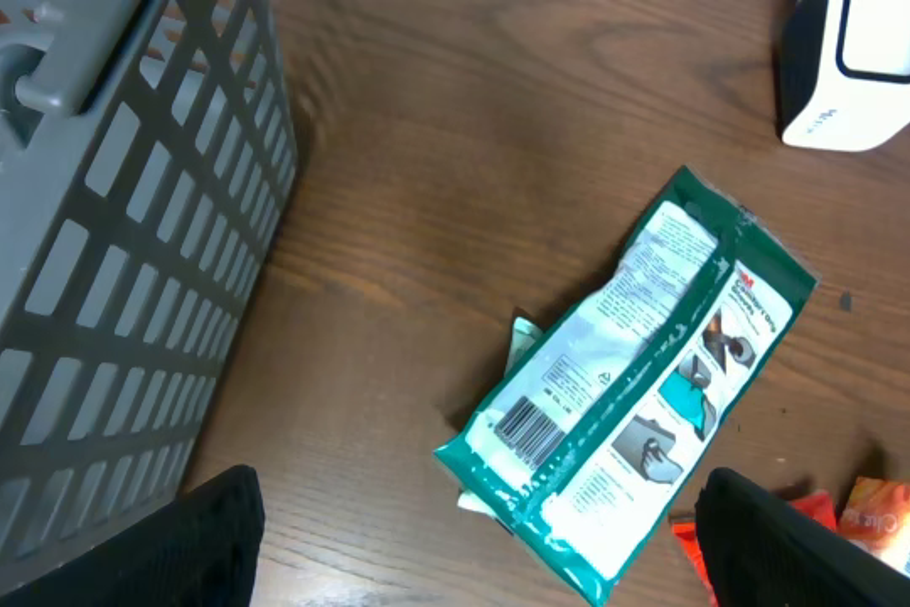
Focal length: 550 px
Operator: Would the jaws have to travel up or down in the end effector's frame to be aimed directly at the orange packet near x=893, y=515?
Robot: You'd move down.
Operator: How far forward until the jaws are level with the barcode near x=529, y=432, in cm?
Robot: Roughly 19.8 centimeters ahead of the tips.
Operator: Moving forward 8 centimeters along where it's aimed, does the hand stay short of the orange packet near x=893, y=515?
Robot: Yep
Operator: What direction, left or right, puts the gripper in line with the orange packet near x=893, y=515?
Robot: I'd say right.
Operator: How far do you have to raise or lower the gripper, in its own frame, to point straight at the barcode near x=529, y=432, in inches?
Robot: You'd move 5.8 inches down.
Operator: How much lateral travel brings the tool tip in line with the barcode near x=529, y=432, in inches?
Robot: Roughly 1.3 inches right for the barcode near x=529, y=432.
